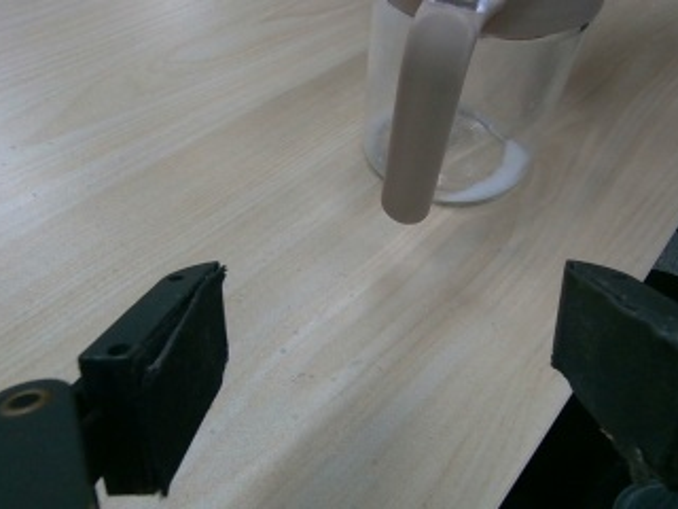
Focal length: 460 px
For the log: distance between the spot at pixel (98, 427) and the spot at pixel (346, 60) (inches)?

Roughly 10.0 inches in a straight line.

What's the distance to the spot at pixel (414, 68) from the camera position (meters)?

It's 0.127 meters away.

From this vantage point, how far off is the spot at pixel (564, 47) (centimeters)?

About 15.3 centimeters.

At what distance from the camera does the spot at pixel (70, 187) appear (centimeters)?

It's 20.3 centimeters away.

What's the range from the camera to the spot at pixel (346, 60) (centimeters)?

Roughly 27.3 centimeters.

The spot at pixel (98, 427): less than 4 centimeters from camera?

no

